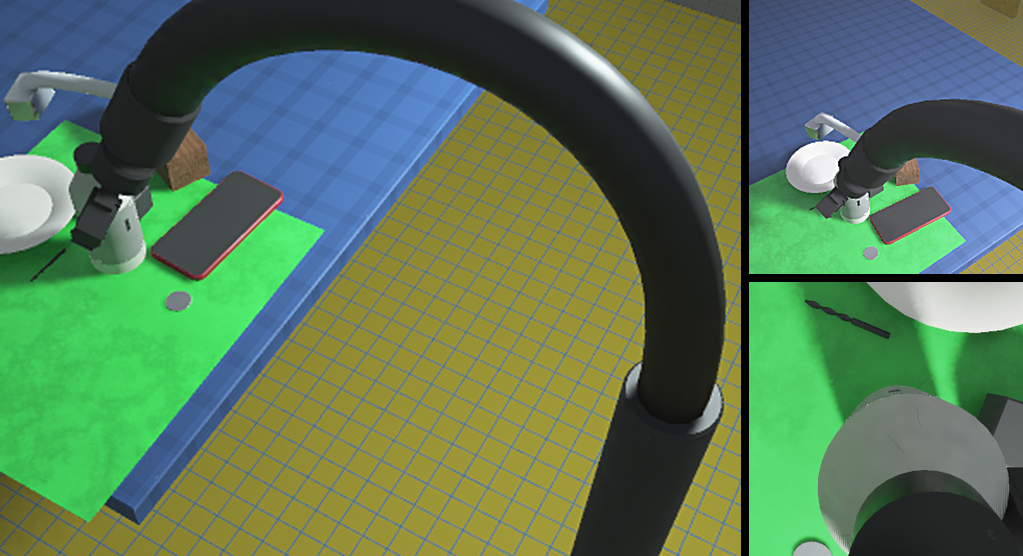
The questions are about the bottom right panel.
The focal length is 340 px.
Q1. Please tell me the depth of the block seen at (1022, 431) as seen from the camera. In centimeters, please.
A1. approx. 16.8 cm

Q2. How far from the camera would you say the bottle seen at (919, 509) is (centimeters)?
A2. approx. 5.8 cm

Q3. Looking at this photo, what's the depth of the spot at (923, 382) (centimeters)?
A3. approx. 19.6 cm

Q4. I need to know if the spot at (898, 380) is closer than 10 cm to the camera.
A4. no

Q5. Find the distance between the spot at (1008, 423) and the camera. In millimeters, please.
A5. approx. 167 mm

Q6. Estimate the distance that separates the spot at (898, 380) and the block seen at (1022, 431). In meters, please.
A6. approx. 0.070 m

